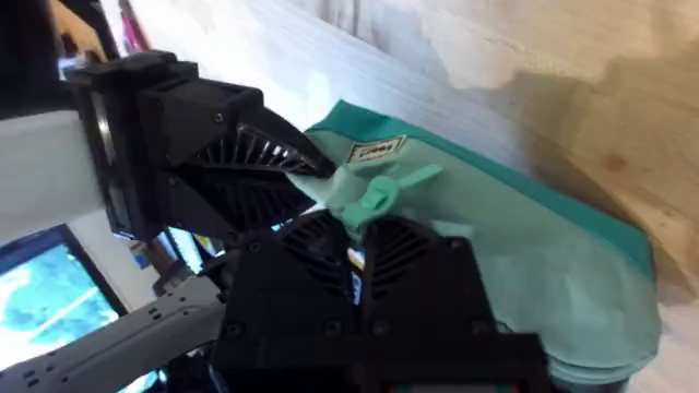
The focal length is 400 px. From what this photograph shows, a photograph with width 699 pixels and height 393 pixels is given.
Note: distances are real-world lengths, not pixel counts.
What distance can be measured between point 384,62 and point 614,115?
156 mm

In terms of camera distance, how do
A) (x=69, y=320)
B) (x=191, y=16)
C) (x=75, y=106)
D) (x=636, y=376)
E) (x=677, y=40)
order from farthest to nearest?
(x=69, y=320)
(x=191, y=16)
(x=636, y=376)
(x=75, y=106)
(x=677, y=40)

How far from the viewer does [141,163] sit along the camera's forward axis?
225 millimetres

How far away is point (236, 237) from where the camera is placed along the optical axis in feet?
0.806

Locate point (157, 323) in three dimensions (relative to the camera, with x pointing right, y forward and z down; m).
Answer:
(-0.208, 0.422, 0.141)

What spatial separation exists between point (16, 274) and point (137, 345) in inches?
106.81

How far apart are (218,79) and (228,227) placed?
31.9cm

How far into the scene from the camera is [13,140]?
0.639ft

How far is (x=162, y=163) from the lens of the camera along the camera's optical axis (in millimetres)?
229

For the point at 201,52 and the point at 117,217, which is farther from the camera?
the point at 201,52

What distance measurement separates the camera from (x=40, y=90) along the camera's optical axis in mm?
239

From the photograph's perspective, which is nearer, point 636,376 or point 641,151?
point 641,151

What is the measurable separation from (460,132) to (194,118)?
0.580 ft

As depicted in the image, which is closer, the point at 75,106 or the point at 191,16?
the point at 75,106

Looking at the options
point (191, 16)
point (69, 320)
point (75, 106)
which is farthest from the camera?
point (69, 320)

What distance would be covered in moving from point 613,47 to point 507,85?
0.193ft

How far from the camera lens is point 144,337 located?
408mm

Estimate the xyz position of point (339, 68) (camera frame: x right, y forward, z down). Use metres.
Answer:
(-0.013, 0.340, -0.105)

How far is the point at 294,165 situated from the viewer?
210mm

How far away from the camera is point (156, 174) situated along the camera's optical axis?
233 mm

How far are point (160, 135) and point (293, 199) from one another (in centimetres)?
8.0

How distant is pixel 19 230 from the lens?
0.681ft

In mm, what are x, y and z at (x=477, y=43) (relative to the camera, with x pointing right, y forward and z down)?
(75, 243, -90)
